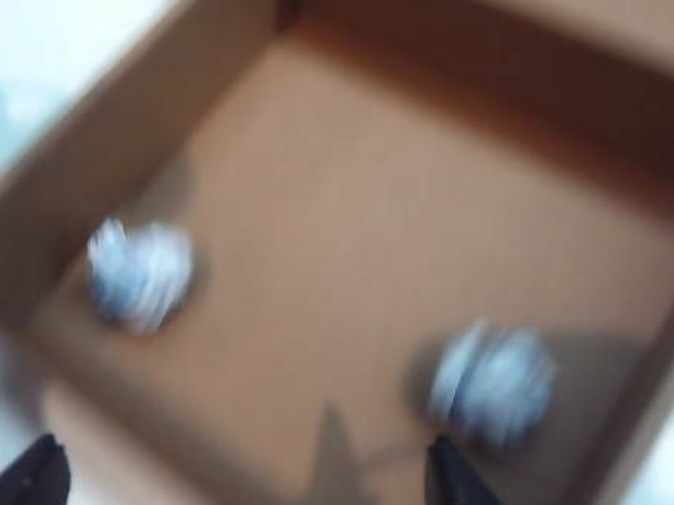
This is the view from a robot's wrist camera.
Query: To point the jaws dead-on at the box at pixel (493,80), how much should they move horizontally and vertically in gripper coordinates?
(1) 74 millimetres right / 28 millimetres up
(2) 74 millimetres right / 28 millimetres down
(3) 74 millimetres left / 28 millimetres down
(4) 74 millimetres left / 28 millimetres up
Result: (2)
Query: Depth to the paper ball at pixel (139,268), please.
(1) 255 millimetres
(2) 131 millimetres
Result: (1)
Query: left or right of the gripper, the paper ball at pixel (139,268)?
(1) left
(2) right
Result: (1)
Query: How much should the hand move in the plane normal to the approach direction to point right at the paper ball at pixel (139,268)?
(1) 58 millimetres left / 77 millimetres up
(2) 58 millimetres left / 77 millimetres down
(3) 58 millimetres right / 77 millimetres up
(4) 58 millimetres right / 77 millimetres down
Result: (2)
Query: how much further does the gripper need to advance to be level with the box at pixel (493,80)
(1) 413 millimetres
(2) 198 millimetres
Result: (2)
